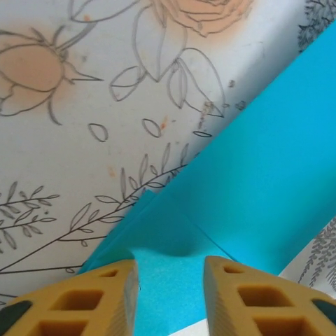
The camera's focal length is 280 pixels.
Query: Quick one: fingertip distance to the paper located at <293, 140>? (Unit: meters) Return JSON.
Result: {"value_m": 0.070}
